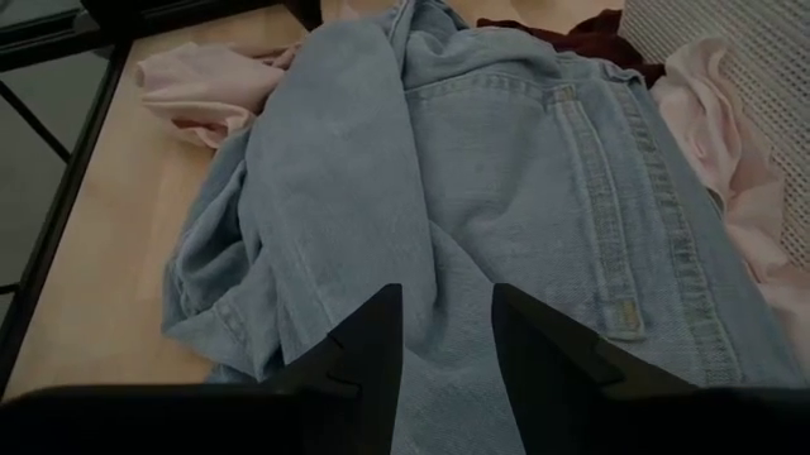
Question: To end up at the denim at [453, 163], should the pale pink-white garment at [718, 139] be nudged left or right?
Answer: Left.

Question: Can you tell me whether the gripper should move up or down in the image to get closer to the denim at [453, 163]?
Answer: Up.

